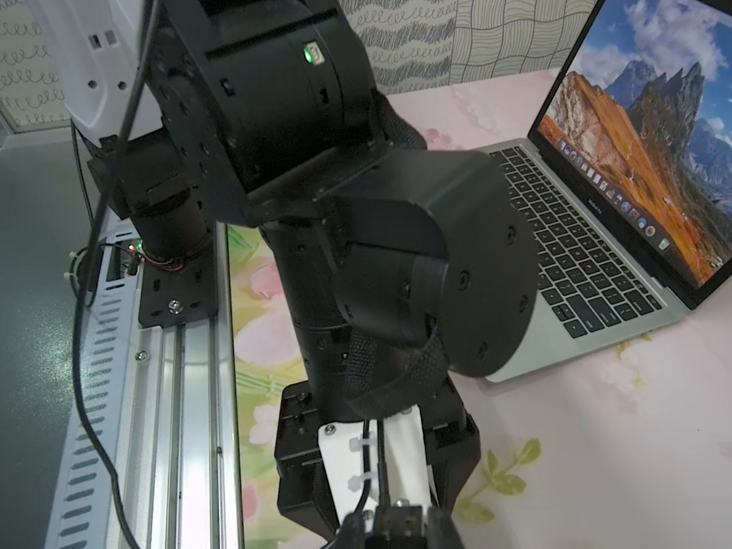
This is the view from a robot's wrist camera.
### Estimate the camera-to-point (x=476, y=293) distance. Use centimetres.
14 centimeters

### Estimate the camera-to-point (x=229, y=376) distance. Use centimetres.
38 centimeters

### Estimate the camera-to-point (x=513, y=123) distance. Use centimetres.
62 centimeters

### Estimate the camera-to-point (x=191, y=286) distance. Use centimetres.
43 centimeters

